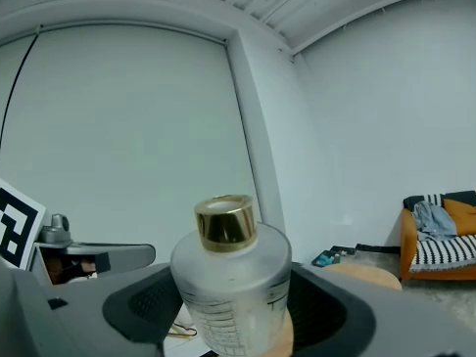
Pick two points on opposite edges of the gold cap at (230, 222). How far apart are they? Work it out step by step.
Physical size: about 3.1 cm
Edge pixels: (198, 227), (254, 220)
Size in the image = sqrt((254 - 198)^2 + (227 - 220)^2) = 56 px
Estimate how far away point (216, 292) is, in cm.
6.5
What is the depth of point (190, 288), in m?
0.071
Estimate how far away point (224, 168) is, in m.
1.057
